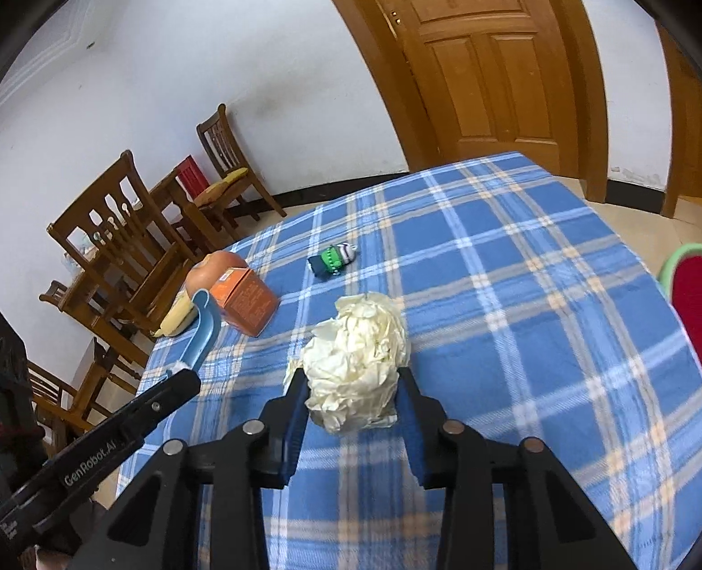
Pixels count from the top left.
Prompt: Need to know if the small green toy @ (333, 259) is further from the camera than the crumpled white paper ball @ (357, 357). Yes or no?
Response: yes

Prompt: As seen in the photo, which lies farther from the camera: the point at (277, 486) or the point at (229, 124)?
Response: The point at (229, 124) is farther.

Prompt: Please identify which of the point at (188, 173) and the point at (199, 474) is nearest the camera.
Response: Going with the point at (199, 474).

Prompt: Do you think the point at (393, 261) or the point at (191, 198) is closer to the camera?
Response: I'd say the point at (393, 261).

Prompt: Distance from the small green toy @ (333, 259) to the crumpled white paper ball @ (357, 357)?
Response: Approximately 15.3 cm.

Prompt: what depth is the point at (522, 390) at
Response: Looks like 12.5 cm.

